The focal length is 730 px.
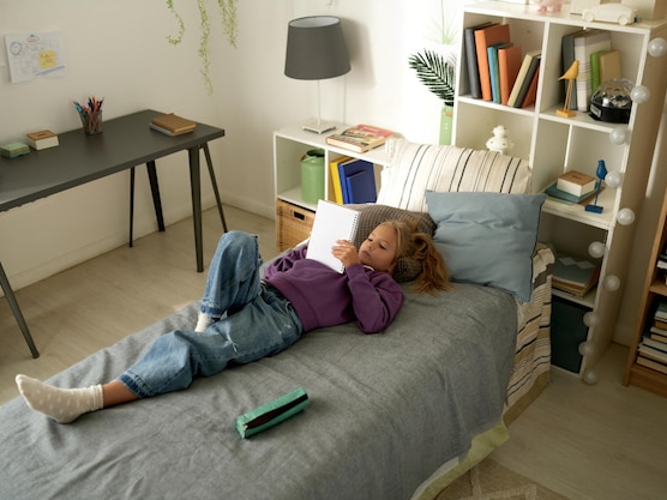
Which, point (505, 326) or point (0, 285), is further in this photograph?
point (0, 285)

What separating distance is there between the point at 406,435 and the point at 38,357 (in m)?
1.69

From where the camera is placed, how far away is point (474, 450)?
2298 mm

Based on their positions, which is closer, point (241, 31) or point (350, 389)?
point (350, 389)

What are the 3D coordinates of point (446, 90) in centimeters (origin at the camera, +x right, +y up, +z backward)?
(48, 67, -309)

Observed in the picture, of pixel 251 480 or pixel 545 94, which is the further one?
pixel 545 94

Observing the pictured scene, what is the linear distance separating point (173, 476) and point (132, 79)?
2.47 m

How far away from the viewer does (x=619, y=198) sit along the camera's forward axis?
98.0 inches

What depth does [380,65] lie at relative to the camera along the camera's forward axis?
10.9 feet

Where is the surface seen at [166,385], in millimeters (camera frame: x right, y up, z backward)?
(-435, -352, -1890)

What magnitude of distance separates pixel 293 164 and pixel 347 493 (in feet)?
7.14

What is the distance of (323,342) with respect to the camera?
2140 millimetres

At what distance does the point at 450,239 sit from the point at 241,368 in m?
0.87

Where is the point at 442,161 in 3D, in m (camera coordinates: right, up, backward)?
(0.40, 0.33, -2.71)

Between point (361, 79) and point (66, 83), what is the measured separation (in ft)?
4.47

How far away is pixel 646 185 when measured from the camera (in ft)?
8.89

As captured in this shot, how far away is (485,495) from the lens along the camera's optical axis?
2.27 metres

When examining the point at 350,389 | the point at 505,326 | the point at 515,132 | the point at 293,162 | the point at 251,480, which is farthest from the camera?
the point at 293,162

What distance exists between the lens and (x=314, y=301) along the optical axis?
86.7 inches

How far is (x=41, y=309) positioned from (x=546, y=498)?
224 centimetres

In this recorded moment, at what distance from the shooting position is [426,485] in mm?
2088

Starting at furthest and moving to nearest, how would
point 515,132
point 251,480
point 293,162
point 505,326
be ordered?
1. point 293,162
2. point 515,132
3. point 505,326
4. point 251,480

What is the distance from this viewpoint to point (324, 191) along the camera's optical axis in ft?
11.3
